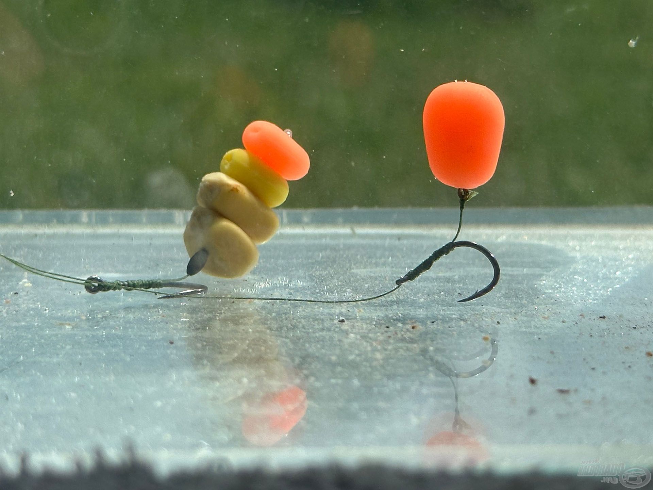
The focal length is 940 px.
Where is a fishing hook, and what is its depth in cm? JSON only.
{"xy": [448, 250], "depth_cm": 11.9}
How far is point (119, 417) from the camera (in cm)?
9.0
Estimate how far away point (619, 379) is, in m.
0.097
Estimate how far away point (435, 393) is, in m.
0.094
